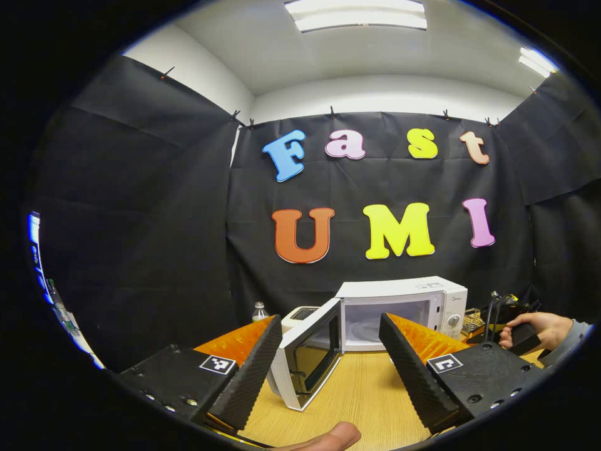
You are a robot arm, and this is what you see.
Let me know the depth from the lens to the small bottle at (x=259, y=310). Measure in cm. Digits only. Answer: 59.7
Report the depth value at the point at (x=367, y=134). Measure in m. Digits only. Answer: 1.033
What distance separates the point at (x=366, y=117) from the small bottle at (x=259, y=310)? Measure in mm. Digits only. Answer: 1300
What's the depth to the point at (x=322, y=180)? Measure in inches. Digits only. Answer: 41.0
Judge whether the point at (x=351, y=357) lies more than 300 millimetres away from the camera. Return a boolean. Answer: True
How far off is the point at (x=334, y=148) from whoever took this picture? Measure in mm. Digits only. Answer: 1060
